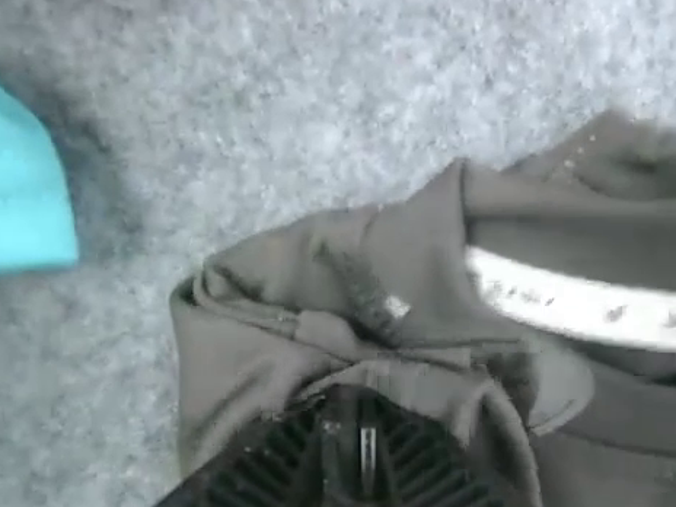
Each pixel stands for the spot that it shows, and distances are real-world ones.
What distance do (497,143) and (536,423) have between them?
0.184ft

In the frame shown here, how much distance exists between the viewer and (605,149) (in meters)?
0.125

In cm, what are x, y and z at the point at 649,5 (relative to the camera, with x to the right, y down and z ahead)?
(6.1, -4.9, 12.7)

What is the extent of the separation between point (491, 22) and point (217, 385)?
0.283 feet

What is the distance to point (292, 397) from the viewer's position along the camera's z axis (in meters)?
0.122

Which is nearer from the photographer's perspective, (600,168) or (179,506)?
(179,506)

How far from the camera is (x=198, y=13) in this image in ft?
0.407

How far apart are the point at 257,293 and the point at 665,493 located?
3.59 inches

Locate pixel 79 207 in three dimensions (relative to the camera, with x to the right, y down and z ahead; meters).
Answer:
(-0.048, -0.008, 0.129)

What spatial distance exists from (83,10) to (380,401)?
3.45 inches

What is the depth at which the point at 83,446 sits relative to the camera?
137mm

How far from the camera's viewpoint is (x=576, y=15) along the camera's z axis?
127mm

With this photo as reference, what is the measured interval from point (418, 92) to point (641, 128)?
0.147ft

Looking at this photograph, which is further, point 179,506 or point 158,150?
point 158,150

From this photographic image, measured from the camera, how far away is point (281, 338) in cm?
12.3

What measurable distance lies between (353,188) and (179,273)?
38 mm

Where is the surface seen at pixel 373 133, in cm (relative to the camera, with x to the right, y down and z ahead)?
(0.7, -2.3, 12.9)

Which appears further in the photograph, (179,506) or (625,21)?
(625,21)

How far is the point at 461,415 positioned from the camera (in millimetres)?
120

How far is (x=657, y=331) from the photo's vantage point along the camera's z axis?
0.118 m

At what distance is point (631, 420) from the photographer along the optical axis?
125 mm
